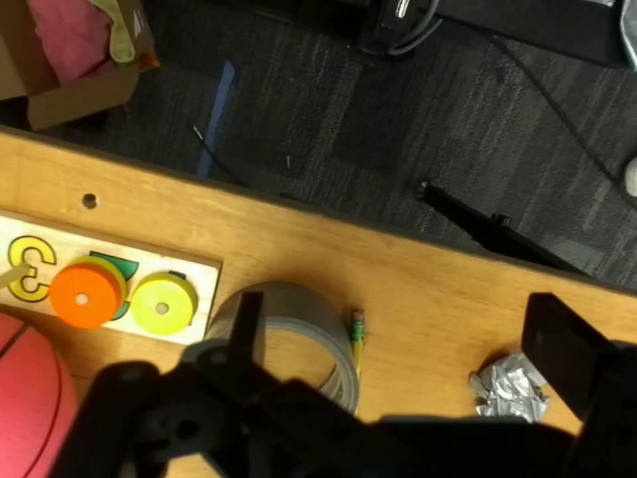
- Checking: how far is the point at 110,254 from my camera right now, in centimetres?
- around 27.5 cm
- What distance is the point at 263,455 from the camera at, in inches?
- around 3.8 in
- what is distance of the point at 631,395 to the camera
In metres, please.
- around 0.098 m
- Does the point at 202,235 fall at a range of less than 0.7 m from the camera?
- yep
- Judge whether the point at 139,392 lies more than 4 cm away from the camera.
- yep
